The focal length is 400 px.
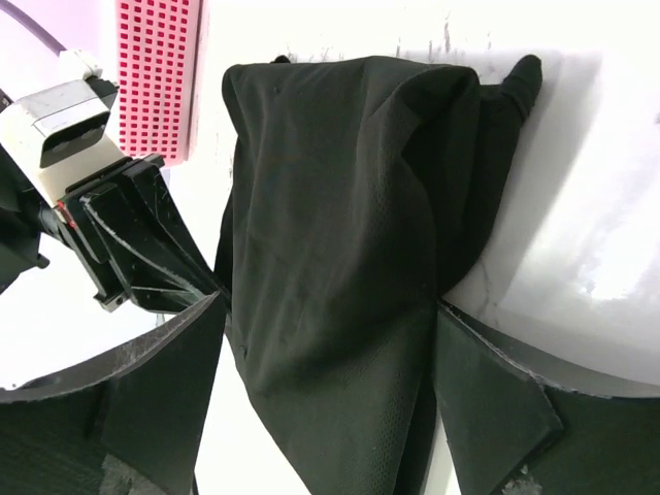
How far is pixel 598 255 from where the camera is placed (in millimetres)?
100

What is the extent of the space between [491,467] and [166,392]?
7.6 cm

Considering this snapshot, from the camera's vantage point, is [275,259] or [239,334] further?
[239,334]

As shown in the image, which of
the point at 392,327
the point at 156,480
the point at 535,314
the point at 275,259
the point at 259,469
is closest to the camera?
the point at 156,480

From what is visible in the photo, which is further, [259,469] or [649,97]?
[259,469]

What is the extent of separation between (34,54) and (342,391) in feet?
2.507

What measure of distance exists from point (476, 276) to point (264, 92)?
15.1cm

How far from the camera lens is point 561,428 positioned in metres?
0.062

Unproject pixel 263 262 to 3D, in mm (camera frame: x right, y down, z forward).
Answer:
(-34, 7, 211)

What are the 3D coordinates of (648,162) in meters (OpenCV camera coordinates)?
(0.073, -0.020, 0.091)

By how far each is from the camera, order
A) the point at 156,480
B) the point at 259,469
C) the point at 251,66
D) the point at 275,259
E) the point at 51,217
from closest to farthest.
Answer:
1. the point at 156,480
2. the point at 275,259
3. the point at 251,66
4. the point at 51,217
5. the point at 259,469

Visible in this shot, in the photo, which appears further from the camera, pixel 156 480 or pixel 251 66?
pixel 251 66

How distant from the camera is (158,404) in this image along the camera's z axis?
9.0cm

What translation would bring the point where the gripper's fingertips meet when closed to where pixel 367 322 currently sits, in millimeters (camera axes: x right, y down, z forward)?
(16, 5, -10)

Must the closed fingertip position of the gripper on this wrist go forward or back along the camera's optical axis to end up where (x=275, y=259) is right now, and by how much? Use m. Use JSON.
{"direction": "forward", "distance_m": 0.051}

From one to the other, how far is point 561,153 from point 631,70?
23mm

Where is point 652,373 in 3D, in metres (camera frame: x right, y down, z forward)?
(0.073, 0.028, 0.090)

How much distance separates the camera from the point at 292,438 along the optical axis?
0.643 feet

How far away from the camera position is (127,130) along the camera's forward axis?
0.527 metres

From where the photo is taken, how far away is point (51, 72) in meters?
0.653

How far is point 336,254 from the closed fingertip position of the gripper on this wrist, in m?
0.020

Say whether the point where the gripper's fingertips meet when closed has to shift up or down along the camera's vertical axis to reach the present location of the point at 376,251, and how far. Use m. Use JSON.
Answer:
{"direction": "up", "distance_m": 0.020}

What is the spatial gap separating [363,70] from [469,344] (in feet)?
0.354

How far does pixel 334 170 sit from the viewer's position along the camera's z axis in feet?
0.537

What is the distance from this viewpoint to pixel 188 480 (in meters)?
0.110

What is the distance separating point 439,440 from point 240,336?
0.132 metres

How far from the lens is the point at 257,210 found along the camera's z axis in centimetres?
21.5
